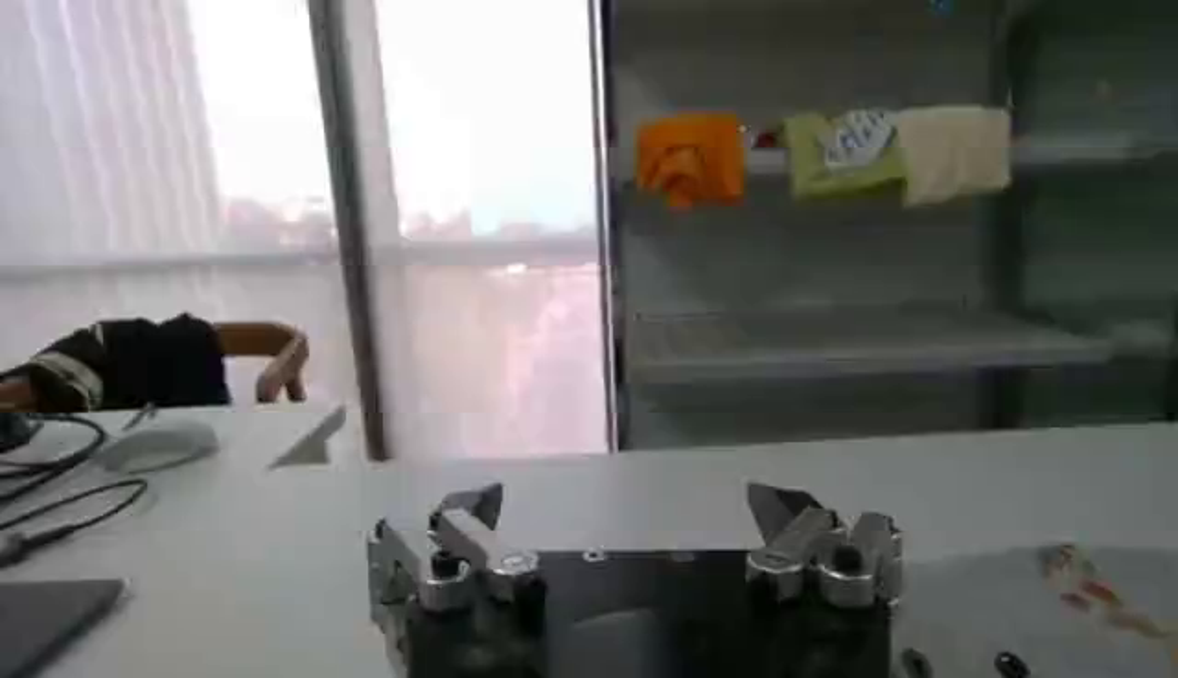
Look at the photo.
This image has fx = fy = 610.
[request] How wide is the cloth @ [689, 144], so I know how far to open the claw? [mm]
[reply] The true width of the cloth @ [689, 144] is 178 mm.
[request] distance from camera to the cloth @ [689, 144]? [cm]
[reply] The cloth @ [689, 144] lies at roughly 101.5 cm from the camera.
